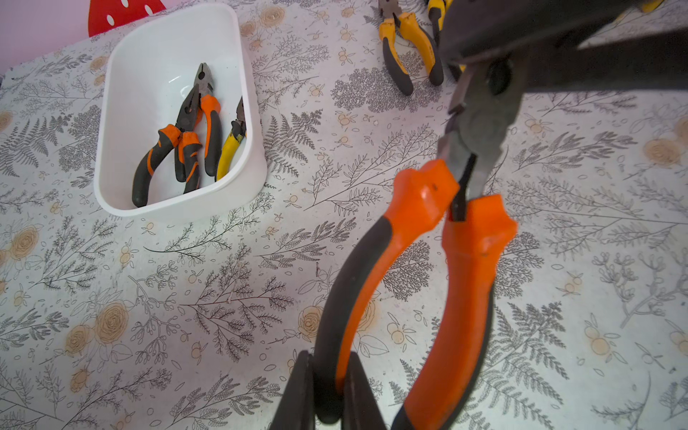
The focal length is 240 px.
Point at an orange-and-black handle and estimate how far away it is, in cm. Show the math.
Pixel: (168, 135)
Edges: (132, 202), (174, 126)
Apparent size = sqrt((174 - 132)^2 + (202 - 126)^2) = 87 px
True size ≈ 9.0 cm
Distance = focal length * true size / apparent size = 240 * 9.0 / 87 = 24.8 cm
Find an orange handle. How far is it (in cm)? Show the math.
Pixel: (390, 230)
Edges: (315, 389), (435, 159)
Apparent size = sqrt((435 - 315)^2 + (389 - 159)^2) = 259 px
True size ≈ 7.5 cm
Distance = focal length * true size / apparent size = 240 * 7.5 / 259 = 6.9 cm
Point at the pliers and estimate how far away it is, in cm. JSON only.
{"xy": [400, 20], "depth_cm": 28.1}
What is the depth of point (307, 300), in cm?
22.3
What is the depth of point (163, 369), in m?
0.226
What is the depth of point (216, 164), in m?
0.274
